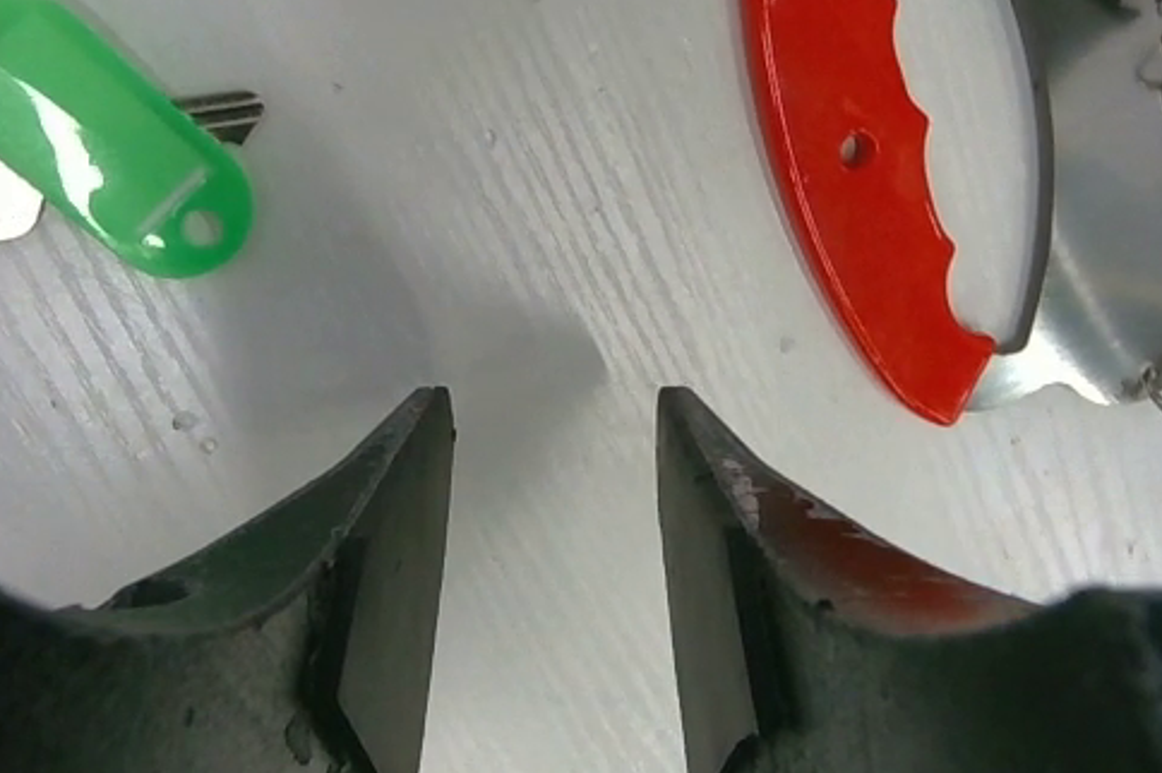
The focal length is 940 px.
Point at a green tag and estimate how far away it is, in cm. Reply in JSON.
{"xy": [46, 94], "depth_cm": 12.8}
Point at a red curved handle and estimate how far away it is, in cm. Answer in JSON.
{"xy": [846, 130], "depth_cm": 16.4}
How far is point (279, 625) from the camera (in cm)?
6.3
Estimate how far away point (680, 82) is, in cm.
15.9
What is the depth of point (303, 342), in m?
0.149
